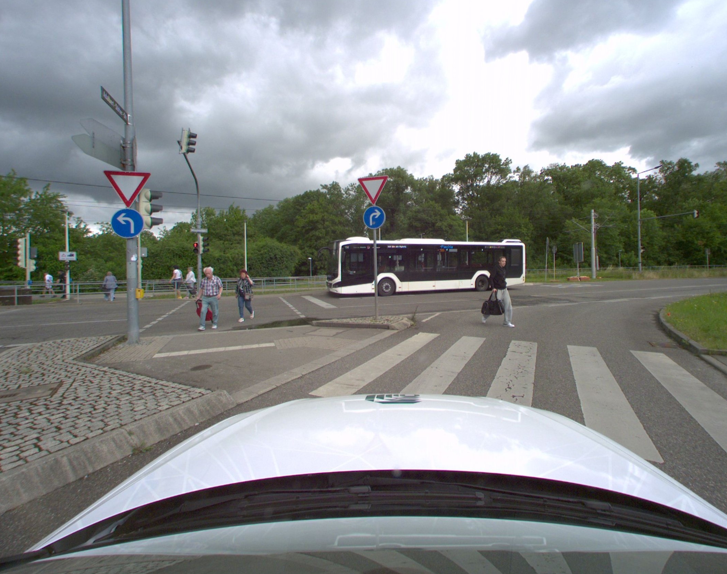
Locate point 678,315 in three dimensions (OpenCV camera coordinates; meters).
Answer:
(8.02, 0.73, 7.92)

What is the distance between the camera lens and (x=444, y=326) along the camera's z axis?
8.34 meters

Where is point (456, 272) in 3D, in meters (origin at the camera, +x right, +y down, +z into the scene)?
(5.37, -0.82, 18.63)

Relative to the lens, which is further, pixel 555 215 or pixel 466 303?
pixel 555 215

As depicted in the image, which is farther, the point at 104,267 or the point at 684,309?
the point at 104,267

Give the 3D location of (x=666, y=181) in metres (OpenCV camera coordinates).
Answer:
(69.68, -23.95, 69.99)

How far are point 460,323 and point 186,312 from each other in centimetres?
977

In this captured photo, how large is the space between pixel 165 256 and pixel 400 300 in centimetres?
2589

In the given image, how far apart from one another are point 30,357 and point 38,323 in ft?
21.8

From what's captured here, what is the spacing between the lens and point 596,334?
6988 millimetres

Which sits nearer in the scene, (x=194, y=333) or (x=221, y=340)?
(x=221, y=340)

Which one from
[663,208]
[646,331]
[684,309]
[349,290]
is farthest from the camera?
[663,208]

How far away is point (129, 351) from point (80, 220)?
37.5 meters

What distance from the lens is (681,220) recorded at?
6364 centimetres

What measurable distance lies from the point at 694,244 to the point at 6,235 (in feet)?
303

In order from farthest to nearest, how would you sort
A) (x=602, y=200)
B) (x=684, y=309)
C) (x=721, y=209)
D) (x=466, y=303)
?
(x=721, y=209)
(x=602, y=200)
(x=466, y=303)
(x=684, y=309)

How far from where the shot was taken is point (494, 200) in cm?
7391

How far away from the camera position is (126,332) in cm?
891

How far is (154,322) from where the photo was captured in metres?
10.4

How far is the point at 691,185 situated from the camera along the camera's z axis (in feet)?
210

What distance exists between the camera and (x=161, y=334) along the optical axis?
840cm

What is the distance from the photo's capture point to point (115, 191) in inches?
274

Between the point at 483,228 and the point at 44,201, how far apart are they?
6259cm
